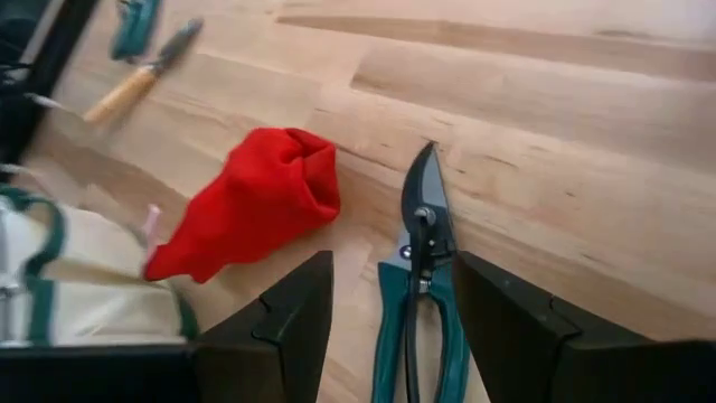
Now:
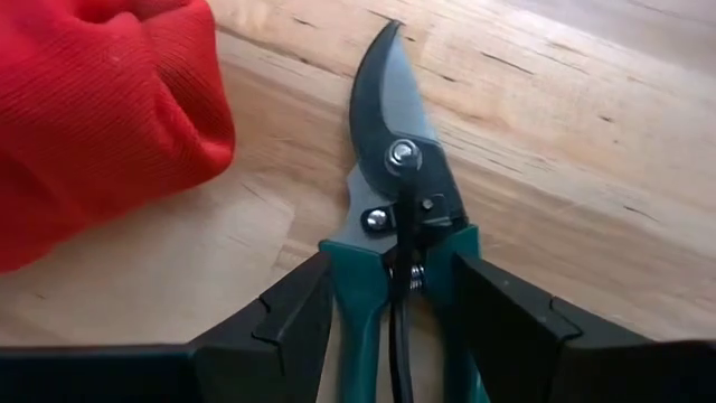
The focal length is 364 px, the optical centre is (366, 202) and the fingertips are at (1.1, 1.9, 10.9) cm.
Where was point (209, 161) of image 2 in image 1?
[321, 216]
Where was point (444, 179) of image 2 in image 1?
[446, 229]
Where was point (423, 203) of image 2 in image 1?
[429, 242]
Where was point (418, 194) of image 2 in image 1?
[431, 237]
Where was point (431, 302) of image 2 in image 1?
[437, 303]
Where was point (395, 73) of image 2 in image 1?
[430, 170]
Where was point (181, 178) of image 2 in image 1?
[314, 224]
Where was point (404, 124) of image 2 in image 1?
[431, 199]
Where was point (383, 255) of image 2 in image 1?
[409, 271]
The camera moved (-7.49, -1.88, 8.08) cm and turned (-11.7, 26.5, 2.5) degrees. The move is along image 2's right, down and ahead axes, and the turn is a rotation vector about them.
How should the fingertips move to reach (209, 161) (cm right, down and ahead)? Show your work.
In image 1: (321, 216)
Lens distortion: small
Without the rotation = (321, 216) rotated by (11.7, -26.5, -2.5) degrees = (121, 142)
Disparity in x = 121 − 209 = -88 px
Pixels from centre = 121 − 366 = -245 px
Depth = (focal length × move right − pixels from centre × move ahead) ÷ disparity = (364 × (-7.49) − (-245) × 8.08) ÷ (-88) = (-2726.36 − (-1979.6)) ÷ (-88) = -746.76 ÷ (-88) = 8.5 cm
Right of the camera = (x − centre x) × depth ÷ focal length = (209 − 366) × 8.5 ÷ 364 = -3.7 cm
Down from the camera = (y − centre y) × depth ÷ focal length = (161 − 202) × 8.5 ÷ 364 = -1.0 cm
Offset = (right, down, depth) − fingertips = (-3.7, -1.0, 8.5) − (1.1, 1.9, 10.9) = (-4.8, -2.9, -2.4) cm
Between the fingers? no
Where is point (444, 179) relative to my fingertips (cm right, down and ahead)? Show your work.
In image 1: (446, 229)
Lens distortion: small
Without the rotation = (446, 229) rotated by (11.7, -26.5, -2.5) degrees = (273, 153)
Disparity in x = 273 − 444 = -171 px
Pixels from centre = 273 − 366 = -93 px
Depth = (focal length × move right − pixels from centre × move ahead) ÷ disparity = (364 × (-7.49) − (-93) × 8.08) ÷ (-171) = (-2726.36 − (-751.44)) ÷ (-171) = -1974.92 ÷ (-171) = 11.5 cm
Right of the camera = (x − centre x) × depth ÷ focal length = (444 − 366) × 11.5 ÷ 364 = 2.5 cm
Down from the camera = (y − centre y) × depth ÷ focal length = (179 − 202) × 11.5 ÷ 364 = -0.7 cm
Offset = (right, down, depth) − fingertips = (2.5, -0.7, 11.5) − (1.1, 1.9, 10.9) = (1.4, -2.6, 0.6) cm
Between the fingers? no
